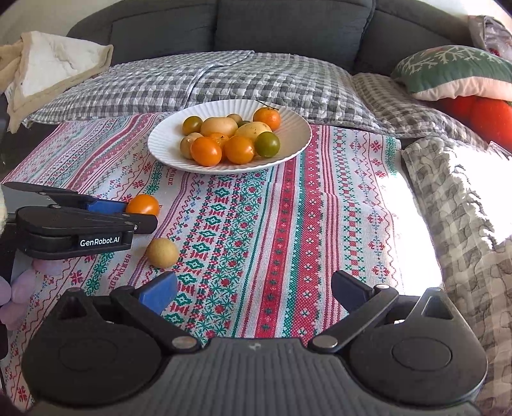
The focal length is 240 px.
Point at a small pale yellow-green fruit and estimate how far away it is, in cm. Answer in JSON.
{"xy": [162, 252], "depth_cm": 18.3}
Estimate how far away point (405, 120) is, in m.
0.32
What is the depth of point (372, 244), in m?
0.21
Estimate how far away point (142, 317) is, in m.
0.07
